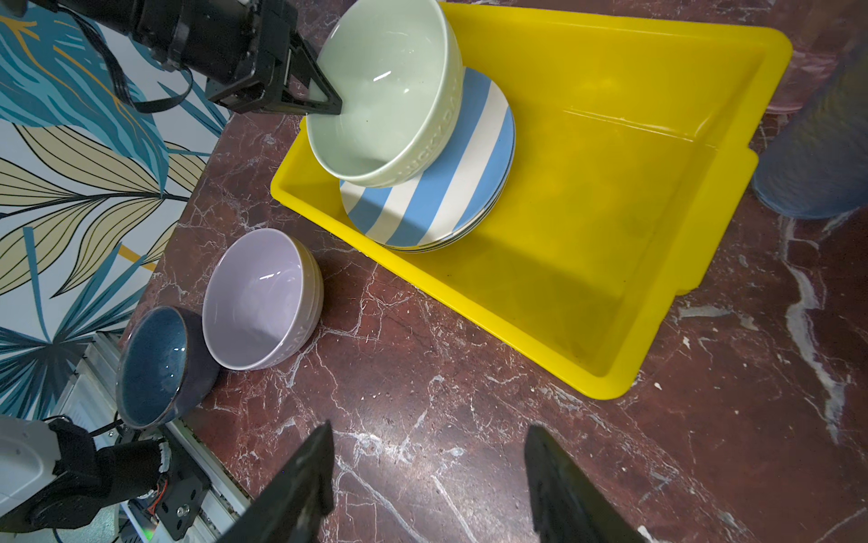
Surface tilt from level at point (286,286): 3 deg
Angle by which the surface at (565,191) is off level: 1 deg
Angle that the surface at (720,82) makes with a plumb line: 0 deg
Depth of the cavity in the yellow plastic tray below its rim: 9.4 cm
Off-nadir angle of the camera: 25 deg
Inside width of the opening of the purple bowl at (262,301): 14.5 cm
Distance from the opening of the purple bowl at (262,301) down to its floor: 6.6 cm
